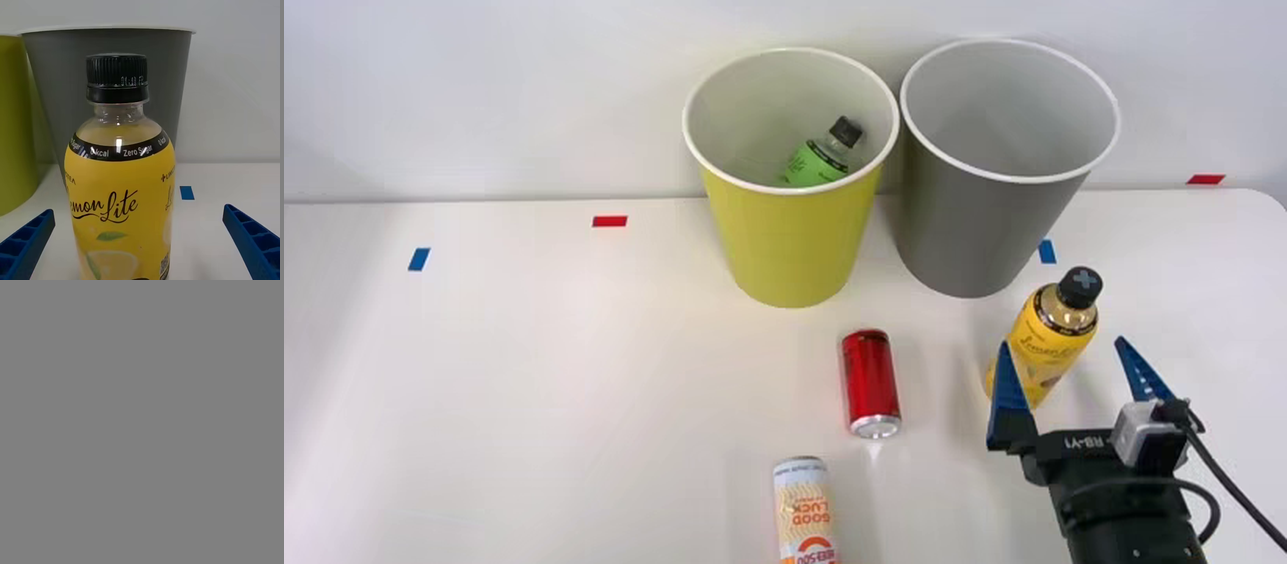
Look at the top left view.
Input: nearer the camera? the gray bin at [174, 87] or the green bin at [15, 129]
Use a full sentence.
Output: Checking the gray bin at [174, 87] against the green bin at [15, 129], the one with less depth is the gray bin.
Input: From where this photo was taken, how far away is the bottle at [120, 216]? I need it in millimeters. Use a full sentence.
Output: Measured from the camera, the bottle at [120, 216] is 108 mm away.
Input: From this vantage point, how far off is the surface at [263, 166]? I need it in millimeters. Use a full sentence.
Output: Seen from the camera, the surface at [263, 166] lies at a depth of 439 mm.
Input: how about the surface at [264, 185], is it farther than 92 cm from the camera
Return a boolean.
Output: False
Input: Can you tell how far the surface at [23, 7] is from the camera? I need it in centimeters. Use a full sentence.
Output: The range from the camera to the surface at [23, 7] is 35.3 cm.
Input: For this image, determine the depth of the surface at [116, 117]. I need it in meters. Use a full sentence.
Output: The camera sees the surface at [116, 117] at a depth of 0.106 m.
